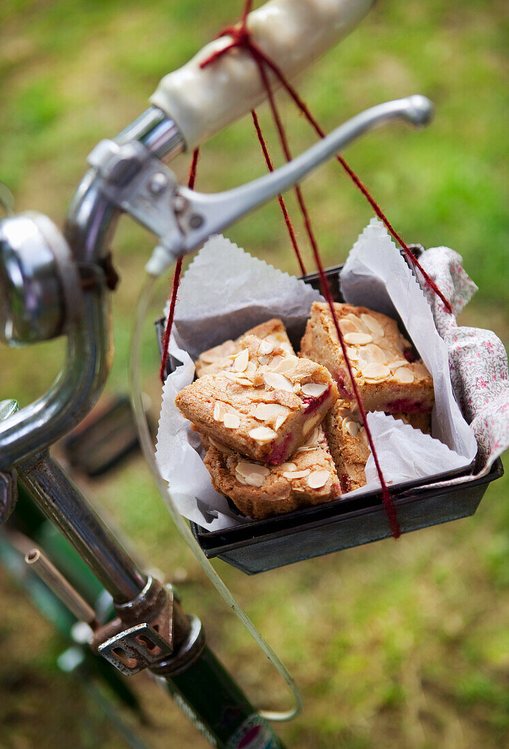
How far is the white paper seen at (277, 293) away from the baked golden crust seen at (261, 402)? 3.5 inches
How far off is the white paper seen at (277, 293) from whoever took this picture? 21.5 inches
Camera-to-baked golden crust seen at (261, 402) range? 18.8 inches
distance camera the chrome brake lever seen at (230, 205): 14.6 inches
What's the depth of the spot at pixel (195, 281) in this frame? 21.1 inches
